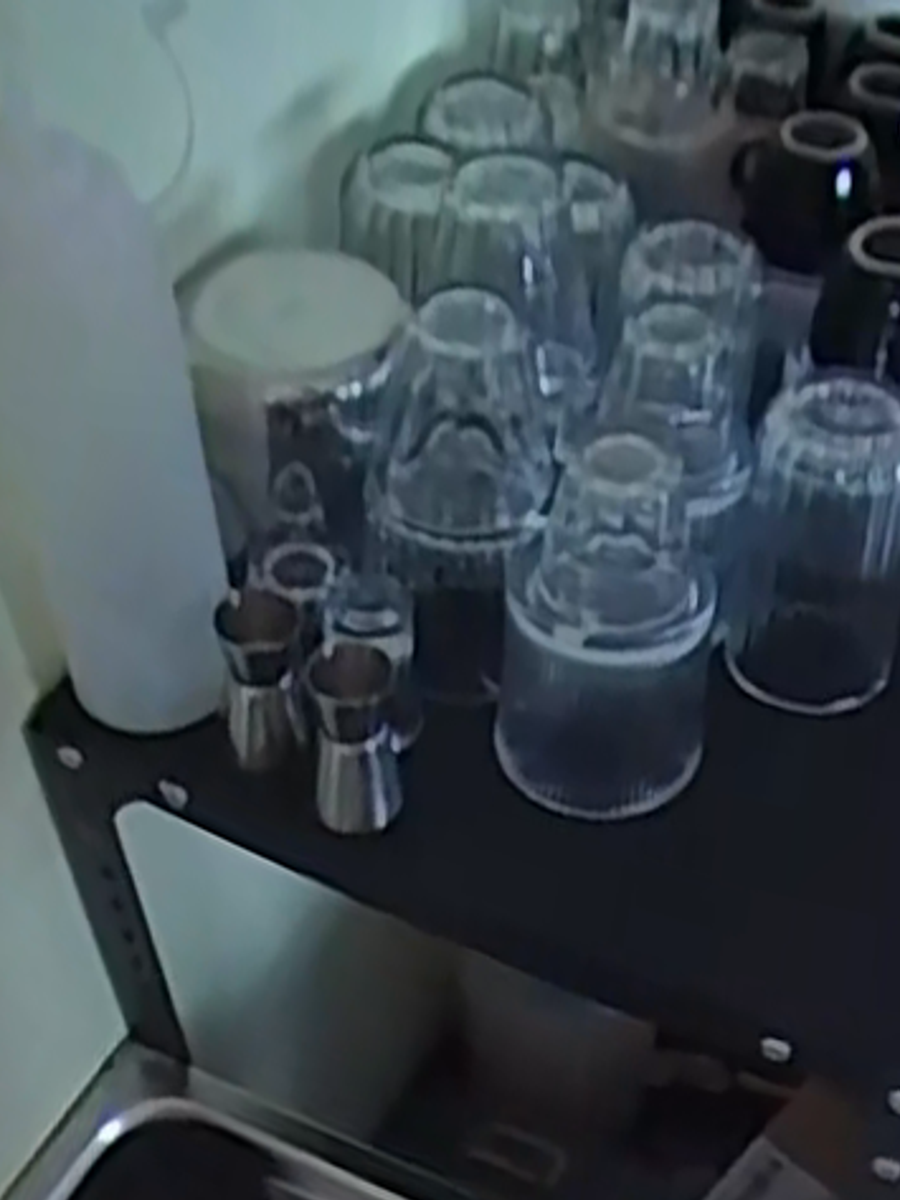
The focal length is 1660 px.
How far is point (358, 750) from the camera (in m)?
0.623
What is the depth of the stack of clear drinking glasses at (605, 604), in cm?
63.4
